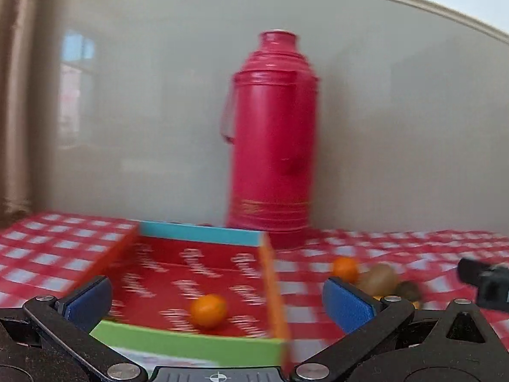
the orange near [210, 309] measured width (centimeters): 3.4
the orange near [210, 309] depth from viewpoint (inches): 10.9
